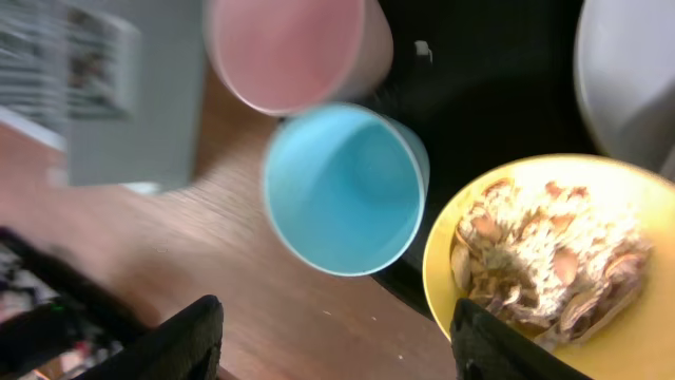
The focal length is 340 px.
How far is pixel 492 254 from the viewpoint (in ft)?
0.640

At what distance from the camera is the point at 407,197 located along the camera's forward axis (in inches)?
8.67

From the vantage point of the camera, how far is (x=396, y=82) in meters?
0.215

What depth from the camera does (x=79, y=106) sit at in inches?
8.28

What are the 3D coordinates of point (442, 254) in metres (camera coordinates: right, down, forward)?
(0.061, 0.037, 0.193)

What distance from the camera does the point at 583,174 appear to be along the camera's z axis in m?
0.162

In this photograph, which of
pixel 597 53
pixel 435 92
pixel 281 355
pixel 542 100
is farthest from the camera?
pixel 281 355

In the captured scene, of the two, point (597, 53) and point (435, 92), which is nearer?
point (597, 53)

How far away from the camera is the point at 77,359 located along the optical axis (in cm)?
40.8

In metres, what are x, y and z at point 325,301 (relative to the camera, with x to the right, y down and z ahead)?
(-0.007, 0.090, 0.275)

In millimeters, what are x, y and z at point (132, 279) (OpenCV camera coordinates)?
(-224, 100, 376)

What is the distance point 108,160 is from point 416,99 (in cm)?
21.1

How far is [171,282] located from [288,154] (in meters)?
0.257

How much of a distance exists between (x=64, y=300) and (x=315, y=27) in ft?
1.406

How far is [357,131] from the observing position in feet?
0.710

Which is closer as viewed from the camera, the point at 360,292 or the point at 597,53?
the point at 597,53

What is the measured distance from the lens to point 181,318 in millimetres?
76

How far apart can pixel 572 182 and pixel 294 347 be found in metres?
0.246

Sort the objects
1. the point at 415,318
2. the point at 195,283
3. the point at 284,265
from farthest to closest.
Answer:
1. the point at 195,283
2. the point at 284,265
3. the point at 415,318

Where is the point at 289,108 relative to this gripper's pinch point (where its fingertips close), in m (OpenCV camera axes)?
(-0.020, -0.072, 0.061)

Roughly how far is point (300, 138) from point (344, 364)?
0.205 m

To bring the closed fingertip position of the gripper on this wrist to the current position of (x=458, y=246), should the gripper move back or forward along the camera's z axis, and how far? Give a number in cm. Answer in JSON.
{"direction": "forward", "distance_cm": 10.4}

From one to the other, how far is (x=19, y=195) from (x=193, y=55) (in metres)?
0.366

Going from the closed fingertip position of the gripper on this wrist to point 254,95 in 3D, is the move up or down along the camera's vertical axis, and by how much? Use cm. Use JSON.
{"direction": "up", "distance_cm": 8.0}

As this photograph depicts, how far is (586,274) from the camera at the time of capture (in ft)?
0.584

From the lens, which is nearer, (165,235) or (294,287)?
(294,287)

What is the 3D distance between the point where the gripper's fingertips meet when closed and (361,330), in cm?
19.0
